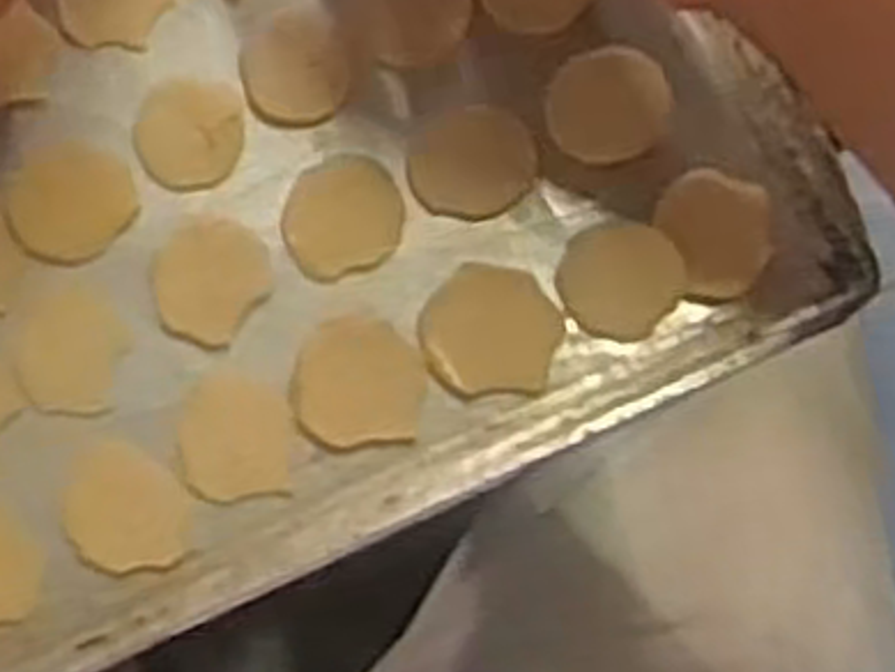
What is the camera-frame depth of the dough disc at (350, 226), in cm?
42.0
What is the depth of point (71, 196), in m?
0.421
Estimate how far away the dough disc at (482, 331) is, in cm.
41.0
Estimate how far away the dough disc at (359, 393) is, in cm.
41.0
